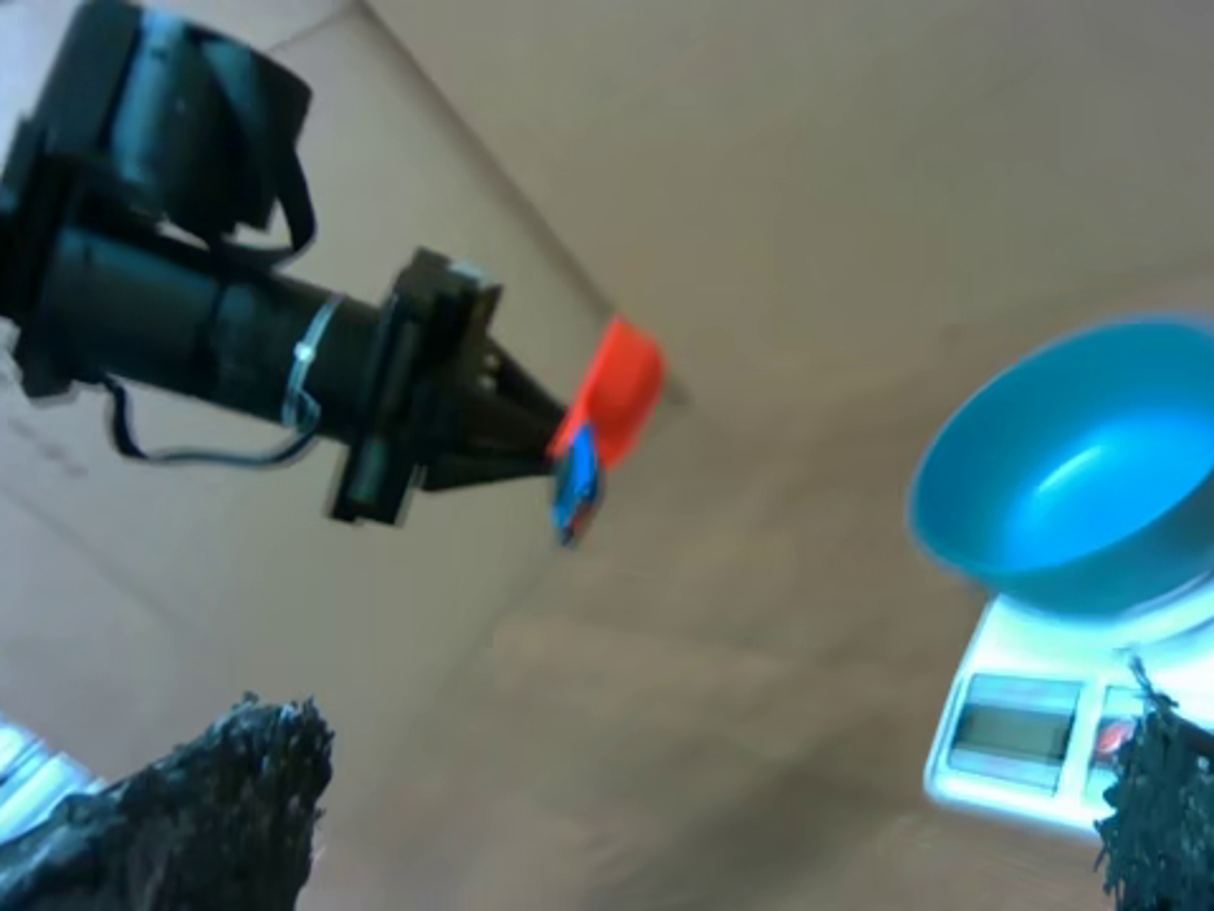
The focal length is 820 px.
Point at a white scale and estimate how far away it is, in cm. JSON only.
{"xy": [1043, 709], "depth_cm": 38.4}
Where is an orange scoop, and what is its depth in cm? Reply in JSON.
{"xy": [620, 388], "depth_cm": 31.6}
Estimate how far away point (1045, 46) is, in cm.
55.0
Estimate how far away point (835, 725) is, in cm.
50.0
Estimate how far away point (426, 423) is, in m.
0.303
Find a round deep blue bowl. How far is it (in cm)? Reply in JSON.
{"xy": [1086, 477], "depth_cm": 45.0}
